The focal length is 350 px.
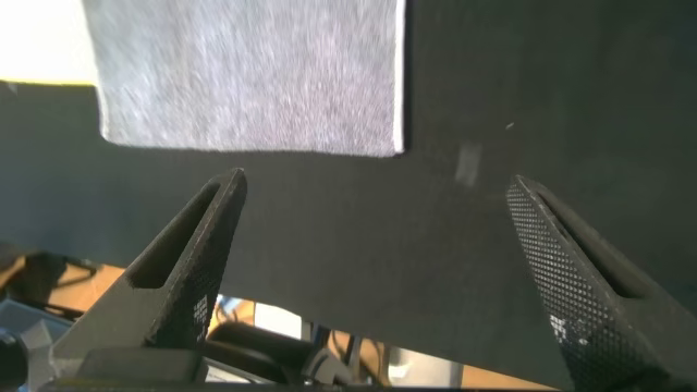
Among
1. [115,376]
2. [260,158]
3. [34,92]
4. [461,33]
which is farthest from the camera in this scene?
[34,92]

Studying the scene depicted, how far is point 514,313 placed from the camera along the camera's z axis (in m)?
0.281

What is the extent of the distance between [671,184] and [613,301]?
218 millimetres

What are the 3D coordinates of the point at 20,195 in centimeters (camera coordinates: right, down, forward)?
(-45.4, -0.6, 48.7)

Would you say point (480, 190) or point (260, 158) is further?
point (260, 158)

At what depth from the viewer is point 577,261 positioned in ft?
0.287

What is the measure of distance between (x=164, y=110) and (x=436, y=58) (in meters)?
0.261

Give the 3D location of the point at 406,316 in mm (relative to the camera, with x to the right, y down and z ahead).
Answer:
(54, 104, 315)

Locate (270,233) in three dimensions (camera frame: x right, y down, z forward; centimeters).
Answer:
(-7.4, 3.3, 34.9)

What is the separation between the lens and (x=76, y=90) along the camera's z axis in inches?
15.93

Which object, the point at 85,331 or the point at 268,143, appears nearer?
the point at 85,331

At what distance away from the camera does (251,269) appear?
1.207 ft

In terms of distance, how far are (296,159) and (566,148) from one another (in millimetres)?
213

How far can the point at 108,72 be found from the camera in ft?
1.193

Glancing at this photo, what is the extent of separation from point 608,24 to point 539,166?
96mm

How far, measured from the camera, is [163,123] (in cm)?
35.4

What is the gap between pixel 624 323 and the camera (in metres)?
0.072

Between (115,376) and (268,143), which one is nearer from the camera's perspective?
(115,376)

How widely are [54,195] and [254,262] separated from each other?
311 millimetres

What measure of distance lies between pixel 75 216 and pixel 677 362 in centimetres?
56.6

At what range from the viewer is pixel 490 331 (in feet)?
0.958

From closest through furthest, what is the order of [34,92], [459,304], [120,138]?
[459,304] → [120,138] → [34,92]

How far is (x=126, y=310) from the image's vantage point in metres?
0.073
